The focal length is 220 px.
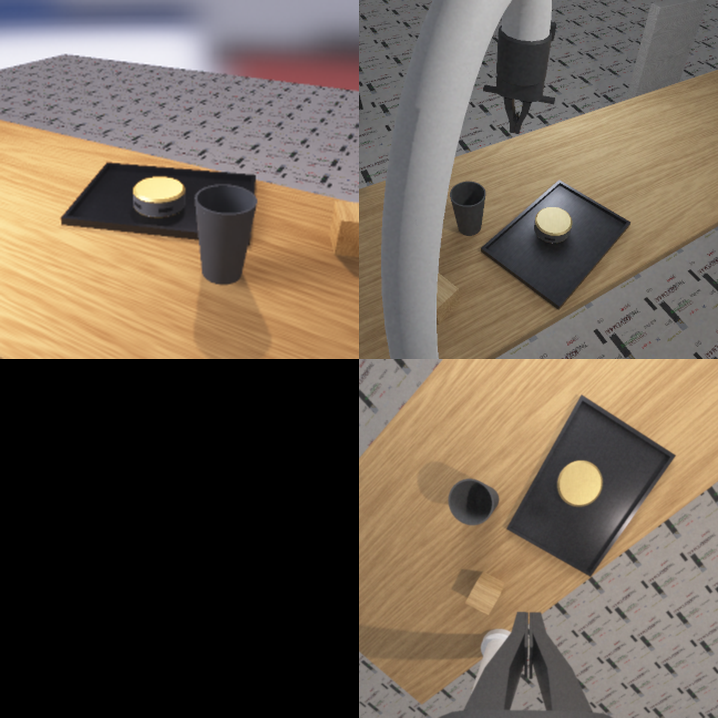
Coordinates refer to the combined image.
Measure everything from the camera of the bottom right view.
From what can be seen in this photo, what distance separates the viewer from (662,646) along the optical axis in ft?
5.18

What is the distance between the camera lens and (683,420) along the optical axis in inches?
16.53

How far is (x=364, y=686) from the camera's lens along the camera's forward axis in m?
1.68

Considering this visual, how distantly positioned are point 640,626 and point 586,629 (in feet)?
1.22

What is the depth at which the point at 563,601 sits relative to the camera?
1.50m

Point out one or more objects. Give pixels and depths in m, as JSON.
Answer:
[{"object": "can", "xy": [580, 483], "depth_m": 0.409}, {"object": "cup", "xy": [472, 501], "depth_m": 0.432}, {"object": "cube", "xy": [485, 593], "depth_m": 0.442}, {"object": "tray", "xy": [617, 501], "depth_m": 0.451}]

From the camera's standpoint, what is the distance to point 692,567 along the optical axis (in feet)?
4.73

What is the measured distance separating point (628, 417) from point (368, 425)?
1.50 metres

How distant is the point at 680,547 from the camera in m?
1.41

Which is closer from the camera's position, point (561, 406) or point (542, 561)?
point (561, 406)

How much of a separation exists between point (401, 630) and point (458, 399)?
1.799 feet

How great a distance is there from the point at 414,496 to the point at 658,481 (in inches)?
20.05

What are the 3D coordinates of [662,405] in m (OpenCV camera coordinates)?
(0.230, -0.247, 0.414)

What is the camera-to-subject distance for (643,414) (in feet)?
1.37

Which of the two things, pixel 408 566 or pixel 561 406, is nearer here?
pixel 561 406

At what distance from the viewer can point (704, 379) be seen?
40.4 cm

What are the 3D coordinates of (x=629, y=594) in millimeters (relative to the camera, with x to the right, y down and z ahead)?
(612, 384, 1486)
